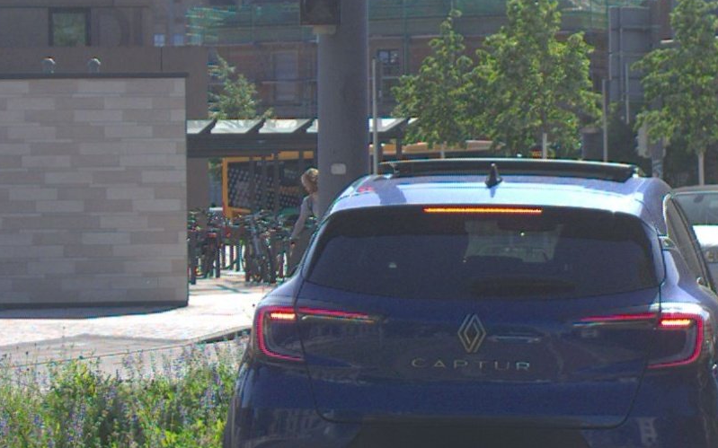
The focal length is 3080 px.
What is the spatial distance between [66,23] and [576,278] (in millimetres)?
66080

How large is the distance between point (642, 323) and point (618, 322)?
0.21 metres

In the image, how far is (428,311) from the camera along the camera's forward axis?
10237 mm

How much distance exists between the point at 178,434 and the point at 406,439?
449cm

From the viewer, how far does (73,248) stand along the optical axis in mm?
37765

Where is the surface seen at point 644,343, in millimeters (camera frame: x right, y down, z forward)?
(937, 389, 10146)

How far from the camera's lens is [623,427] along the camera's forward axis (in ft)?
33.1

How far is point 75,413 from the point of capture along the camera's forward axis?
14354mm

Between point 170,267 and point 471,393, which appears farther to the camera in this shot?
point 170,267

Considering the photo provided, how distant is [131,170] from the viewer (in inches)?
1491

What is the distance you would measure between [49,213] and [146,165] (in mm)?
1341

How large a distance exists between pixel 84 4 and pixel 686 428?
6648cm

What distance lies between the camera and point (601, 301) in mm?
10135

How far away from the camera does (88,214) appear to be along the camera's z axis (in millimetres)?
37807

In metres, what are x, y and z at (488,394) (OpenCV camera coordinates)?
(0.42, 0.56, 10.13)

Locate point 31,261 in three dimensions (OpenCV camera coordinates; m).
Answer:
(-4.03, 0.47, 37.66)

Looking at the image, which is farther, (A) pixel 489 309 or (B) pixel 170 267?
(B) pixel 170 267

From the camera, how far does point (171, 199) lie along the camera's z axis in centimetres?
3797

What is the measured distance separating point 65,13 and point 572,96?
21.5 m

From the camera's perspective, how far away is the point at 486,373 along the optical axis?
1014 cm
